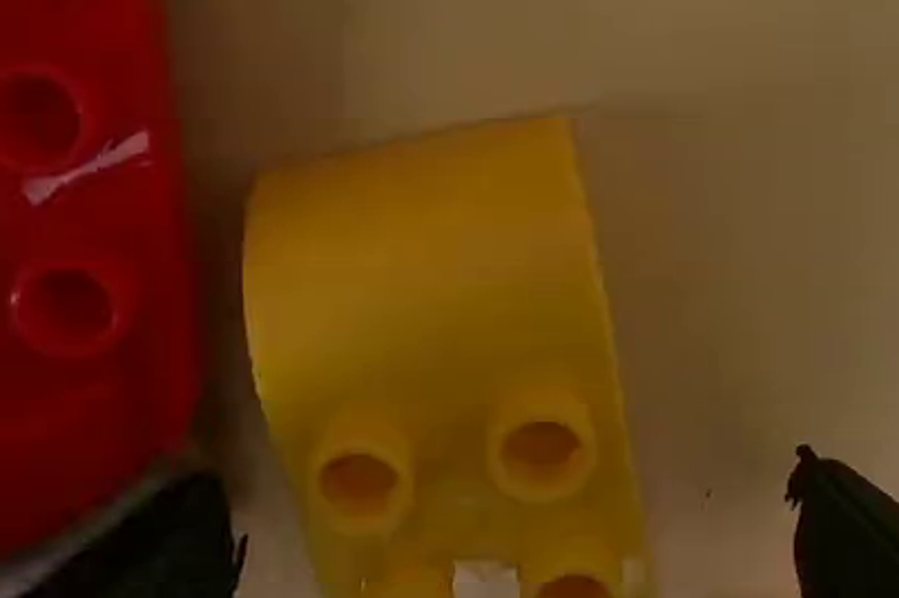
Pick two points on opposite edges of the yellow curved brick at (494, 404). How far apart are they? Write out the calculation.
Real size: about 3.2 cm
Opposite edges: (275, 443), (616, 383)
Size in pixels = sqrt((616 - 275)^2 + (443 - 383)^2) = 346 px
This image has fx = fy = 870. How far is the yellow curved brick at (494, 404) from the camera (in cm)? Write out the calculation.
Depth = focal length * real size / size in pixels = 870 * 3.2 / 346 = 8.0 cm
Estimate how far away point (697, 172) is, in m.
0.094
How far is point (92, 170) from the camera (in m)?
0.070
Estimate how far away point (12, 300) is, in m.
0.068
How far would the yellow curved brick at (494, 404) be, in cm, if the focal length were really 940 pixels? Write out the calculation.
Depth = focal length * real size / size in pixels = 940 * 3.2 / 346 = 8.7 cm
